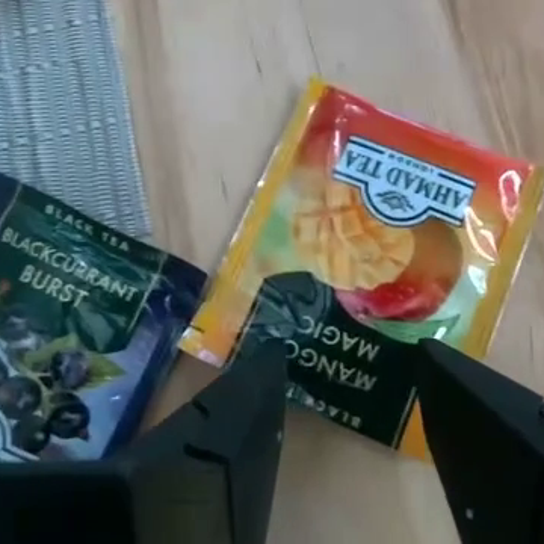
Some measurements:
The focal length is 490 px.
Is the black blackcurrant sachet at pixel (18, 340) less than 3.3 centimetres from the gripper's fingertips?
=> No.
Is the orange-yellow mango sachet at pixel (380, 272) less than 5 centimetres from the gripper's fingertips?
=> Yes.
